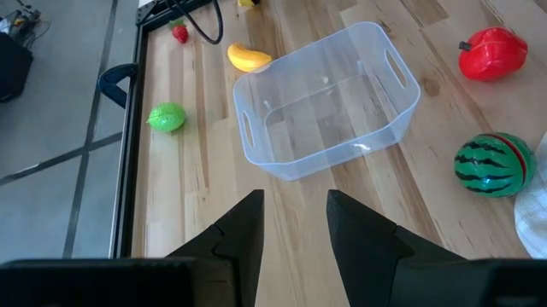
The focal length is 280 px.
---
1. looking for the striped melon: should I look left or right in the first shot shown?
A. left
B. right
B
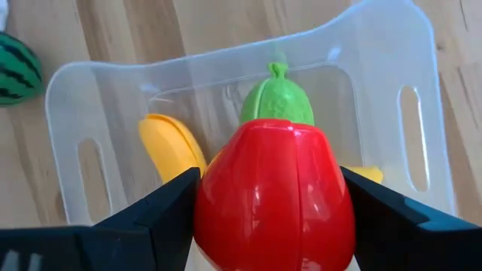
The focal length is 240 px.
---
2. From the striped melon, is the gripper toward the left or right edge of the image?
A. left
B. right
B
